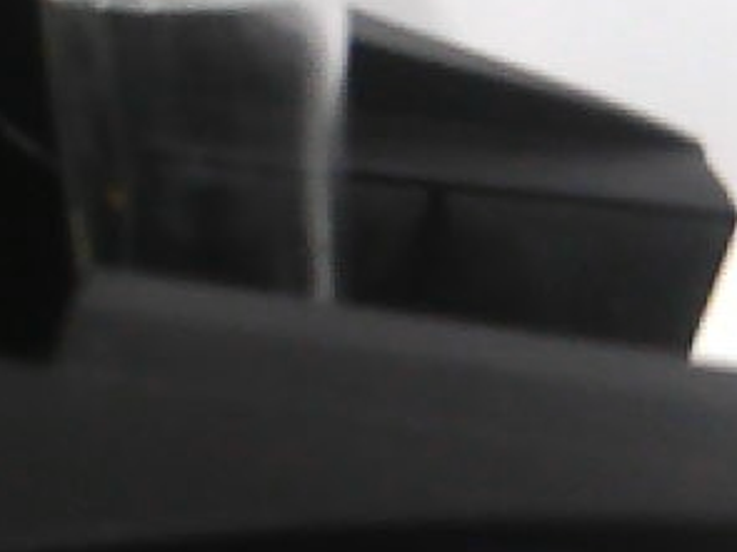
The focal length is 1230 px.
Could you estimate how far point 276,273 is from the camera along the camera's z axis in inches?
3.85

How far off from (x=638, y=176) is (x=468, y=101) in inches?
0.76

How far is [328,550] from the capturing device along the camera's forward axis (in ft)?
0.195

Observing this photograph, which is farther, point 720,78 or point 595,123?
point 720,78

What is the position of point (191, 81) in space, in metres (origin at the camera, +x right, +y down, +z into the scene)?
(-0.013, -0.014, 0.090)

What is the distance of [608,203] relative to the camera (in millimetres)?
128

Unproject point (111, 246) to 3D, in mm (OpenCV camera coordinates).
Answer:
(-20, -2, 97)

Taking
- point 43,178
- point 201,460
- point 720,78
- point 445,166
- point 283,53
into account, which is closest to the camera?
point 201,460

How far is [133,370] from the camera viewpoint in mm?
63

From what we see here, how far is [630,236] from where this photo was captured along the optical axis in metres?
0.130

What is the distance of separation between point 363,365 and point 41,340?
98 millimetres

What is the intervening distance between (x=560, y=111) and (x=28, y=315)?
0.071m

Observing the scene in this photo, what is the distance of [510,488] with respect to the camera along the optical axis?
6.2 centimetres

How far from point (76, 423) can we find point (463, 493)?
0.76 inches

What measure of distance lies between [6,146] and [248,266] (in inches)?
2.55

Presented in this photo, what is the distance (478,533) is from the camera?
0.061m

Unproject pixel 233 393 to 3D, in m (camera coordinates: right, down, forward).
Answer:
(-0.007, 0.006, 0.063)

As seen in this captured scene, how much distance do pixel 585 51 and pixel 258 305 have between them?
73.3 cm

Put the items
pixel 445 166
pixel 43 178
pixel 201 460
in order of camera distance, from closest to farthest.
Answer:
pixel 201 460
pixel 445 166
pixel 43 178

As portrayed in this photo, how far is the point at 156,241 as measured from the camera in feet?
0.313

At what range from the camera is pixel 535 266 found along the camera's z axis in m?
0.130

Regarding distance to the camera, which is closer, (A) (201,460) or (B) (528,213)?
(A) (201,460)
